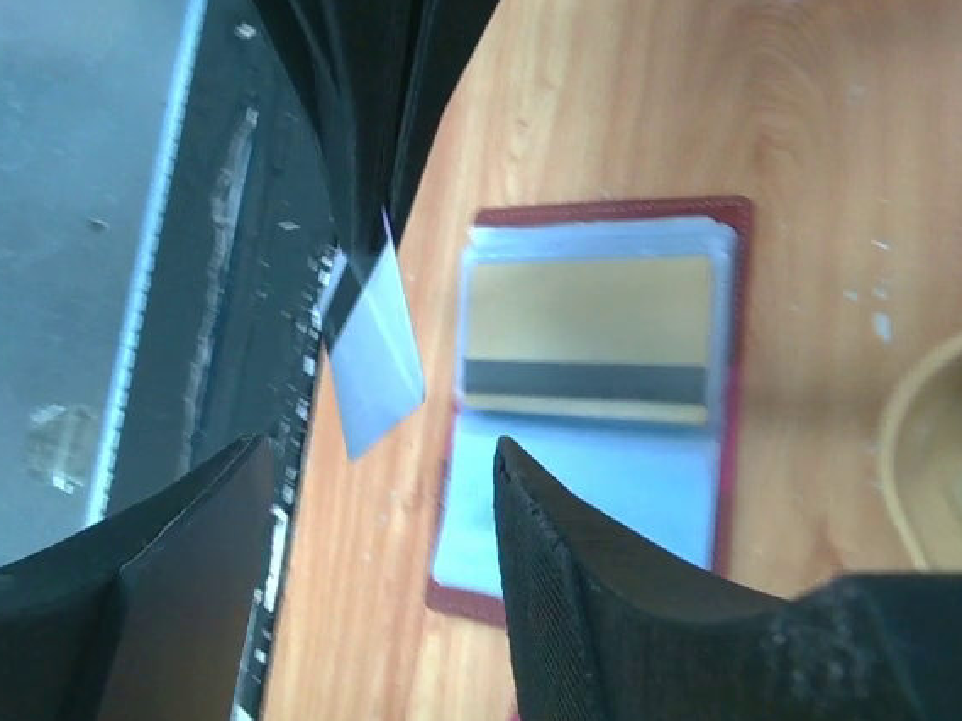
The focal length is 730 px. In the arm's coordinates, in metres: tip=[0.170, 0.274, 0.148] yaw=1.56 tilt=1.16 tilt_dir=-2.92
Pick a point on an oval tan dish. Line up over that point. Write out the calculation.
Oval tan dish: pixel (945, 437)
Where the gripper would land: (562, 489)
Gap right in the picture: about 0.116 m
Gap up in the picture: about 0.011 m
Picture right, in the arm's axes = (cos(yaw), sin(yaw)) = (cos(1.56), sin(1.56)) = (0.011, 1.000)
Picture up, in the arm's axes = (-sin(yaw), cos(yaw)) = (-1.000, 0.011)
Move = gap right * picture right + gap up * picture up = 0.116 * (0.011, 1.000) + 0.011 * (-1.000, 0.011) = (-0.010, 0.116) m
New position = tip + move = (0.170, 0.274) + (-0.010, 0.116) = (0.160, 0.390) m
Length of the move = sqrt((-0.010)^2 + 0.116^2) = 0.116 m
Lined up before moving (within 0.02 m)? 0.116 >= 0.02, so no
